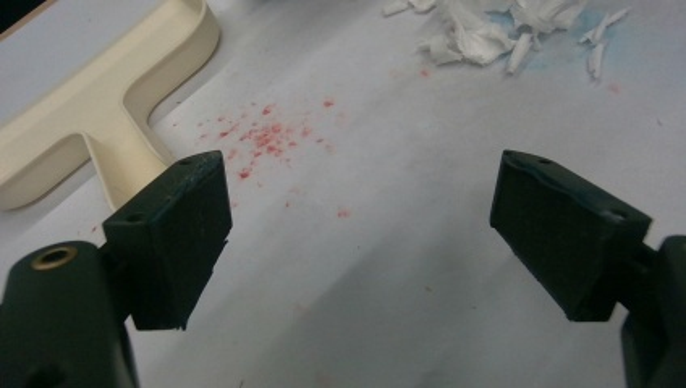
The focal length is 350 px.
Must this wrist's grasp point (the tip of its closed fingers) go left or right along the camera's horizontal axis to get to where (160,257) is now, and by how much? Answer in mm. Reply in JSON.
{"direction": "left", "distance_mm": 40}

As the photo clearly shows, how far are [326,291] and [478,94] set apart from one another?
99mm

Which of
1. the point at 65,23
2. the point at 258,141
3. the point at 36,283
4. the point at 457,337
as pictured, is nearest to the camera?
the point at 36,283

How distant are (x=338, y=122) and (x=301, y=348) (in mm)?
94

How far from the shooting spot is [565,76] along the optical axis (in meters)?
0.136

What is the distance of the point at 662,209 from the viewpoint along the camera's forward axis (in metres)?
0.105

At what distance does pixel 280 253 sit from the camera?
0.441 feet

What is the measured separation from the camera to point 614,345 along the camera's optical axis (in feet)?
0.306

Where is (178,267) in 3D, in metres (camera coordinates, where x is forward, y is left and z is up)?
(0.074, 0.035, -0.015)

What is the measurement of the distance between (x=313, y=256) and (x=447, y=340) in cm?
5.4

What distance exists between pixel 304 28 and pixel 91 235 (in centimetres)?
15.4

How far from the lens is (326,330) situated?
11.6 centimetres

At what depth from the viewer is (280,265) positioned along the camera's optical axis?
0.432 ft

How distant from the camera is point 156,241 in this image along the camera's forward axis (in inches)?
2.64

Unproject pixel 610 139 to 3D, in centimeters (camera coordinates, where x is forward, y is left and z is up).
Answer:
(11.9, -9.2, 1.9)

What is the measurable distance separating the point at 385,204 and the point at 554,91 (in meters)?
0.079

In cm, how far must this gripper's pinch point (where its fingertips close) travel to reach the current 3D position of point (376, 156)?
3.8

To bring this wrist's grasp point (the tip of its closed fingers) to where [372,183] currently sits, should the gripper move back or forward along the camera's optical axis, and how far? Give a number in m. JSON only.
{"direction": "forward", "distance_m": 0.030}

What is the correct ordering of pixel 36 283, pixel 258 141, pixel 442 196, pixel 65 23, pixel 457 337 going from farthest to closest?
pixel 65 23, pixel 258 141, pixel 442 196, pixel 457 337, pixel 36 283

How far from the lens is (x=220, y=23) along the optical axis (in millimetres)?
226

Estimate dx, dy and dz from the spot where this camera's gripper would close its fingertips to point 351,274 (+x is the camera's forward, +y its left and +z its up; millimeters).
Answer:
(15, 2, -32)

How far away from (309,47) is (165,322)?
0.158m

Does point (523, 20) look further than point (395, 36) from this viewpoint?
No

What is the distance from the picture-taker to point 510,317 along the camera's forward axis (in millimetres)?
103

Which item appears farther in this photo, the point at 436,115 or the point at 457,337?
the point at 436,115

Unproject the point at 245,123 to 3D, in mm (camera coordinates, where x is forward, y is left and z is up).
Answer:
(174, 49, 35)

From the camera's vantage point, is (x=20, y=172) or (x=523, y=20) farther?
(x=20, y=172)
